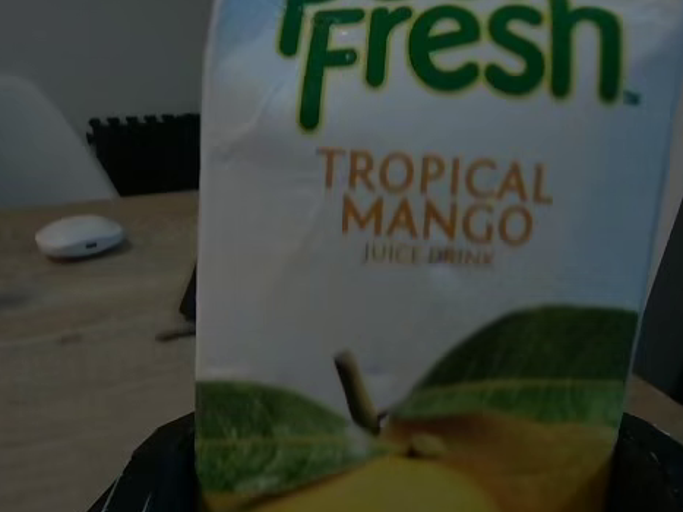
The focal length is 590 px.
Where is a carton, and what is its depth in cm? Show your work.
Location: (416, 350)
Edges: (196, 327), (636, 338)
Span in pixels = √((636 - 196)² + (338 - 327)²) = 440 px
Physical span ≈ 5.8 cm
Depth = focal length × physical span / span in pixels = 590 × 5.8 / 440 = 7.8 cm
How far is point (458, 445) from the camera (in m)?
0.079
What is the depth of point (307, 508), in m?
0.081
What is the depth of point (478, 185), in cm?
7.3
